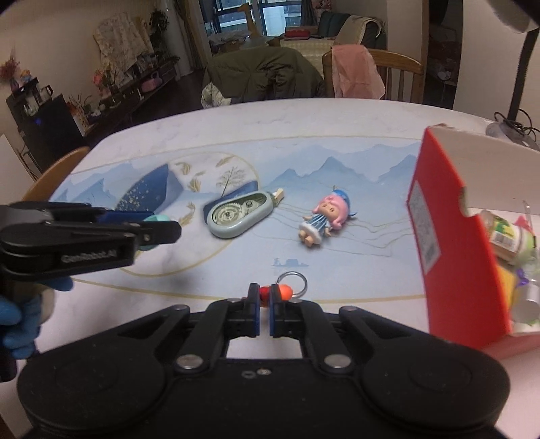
Can you tell how far the open red box at 449,236 is from the camera? A rough figure will do. Don't use digits.
Answer: sixteen centimetres
What's the distance from my viewpoint to pixel 82,197? A rough figure will do. Don't use digits.
Answer: forty-two centimetres
Camera-to-pixel 114,123 range? A rough figure will do. Don't use digits.
Answer: two hundred thirty-eight centimetres
